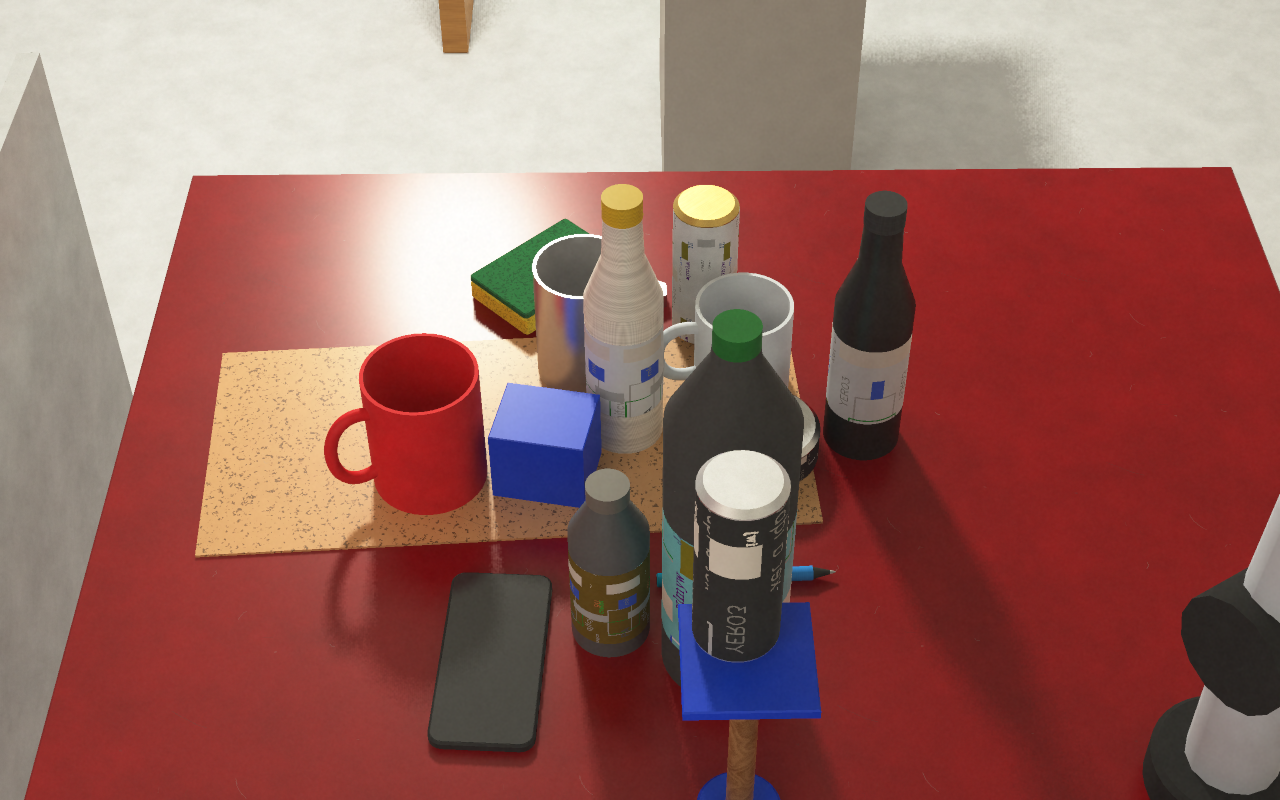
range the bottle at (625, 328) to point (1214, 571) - 47 cm
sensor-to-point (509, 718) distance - 127 cm
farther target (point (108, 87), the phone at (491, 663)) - Point (108, 87)
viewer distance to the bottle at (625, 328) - 136 cm
